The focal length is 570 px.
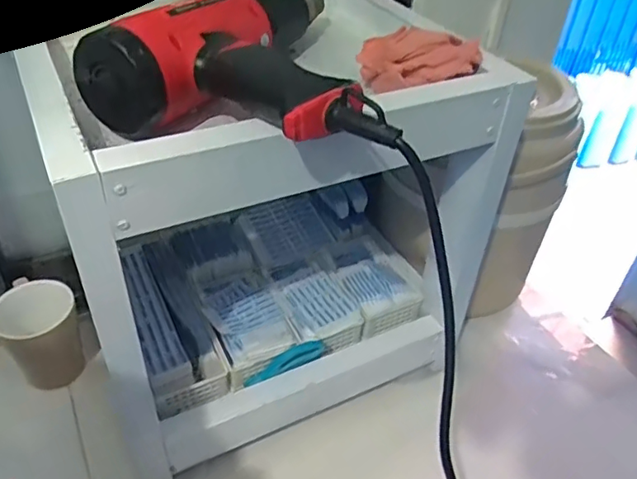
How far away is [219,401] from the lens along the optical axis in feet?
1.73

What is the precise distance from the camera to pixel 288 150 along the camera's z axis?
379 mm

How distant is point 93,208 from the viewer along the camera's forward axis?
33.3 cm

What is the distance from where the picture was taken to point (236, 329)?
575mm

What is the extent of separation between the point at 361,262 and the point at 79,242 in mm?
383

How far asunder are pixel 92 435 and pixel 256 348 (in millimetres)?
193

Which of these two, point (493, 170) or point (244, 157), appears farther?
point (493, 170)

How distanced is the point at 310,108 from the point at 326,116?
0.01 meters

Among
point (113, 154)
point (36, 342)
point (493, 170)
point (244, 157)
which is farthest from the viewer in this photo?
point (36, 342)

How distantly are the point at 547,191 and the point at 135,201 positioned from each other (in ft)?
1.60

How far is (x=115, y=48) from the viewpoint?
366mm

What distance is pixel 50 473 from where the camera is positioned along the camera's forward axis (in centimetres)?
62.0

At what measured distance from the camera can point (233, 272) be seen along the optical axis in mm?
637

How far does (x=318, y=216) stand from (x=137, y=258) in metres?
0.22

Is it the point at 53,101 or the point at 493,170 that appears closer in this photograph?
the point at 53,101

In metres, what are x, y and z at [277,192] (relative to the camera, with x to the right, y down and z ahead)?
(-0.029, -0.033, 0.401)

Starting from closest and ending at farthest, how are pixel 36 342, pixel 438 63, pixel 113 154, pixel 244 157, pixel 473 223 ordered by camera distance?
1. pixel 113 154
2. pixel 244 157
3. pixel 438 63
4. pixel 473 223
5. pixel 36 342

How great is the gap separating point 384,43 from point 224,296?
0.30m

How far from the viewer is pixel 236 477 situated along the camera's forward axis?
1.846 ft

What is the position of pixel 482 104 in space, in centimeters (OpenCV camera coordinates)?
(12.8, -10.5, 44.8)

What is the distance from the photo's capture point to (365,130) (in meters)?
0.32

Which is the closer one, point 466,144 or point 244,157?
point 244,157

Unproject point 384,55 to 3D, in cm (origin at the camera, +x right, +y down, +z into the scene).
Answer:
(5.3, -14.8, 46.3)
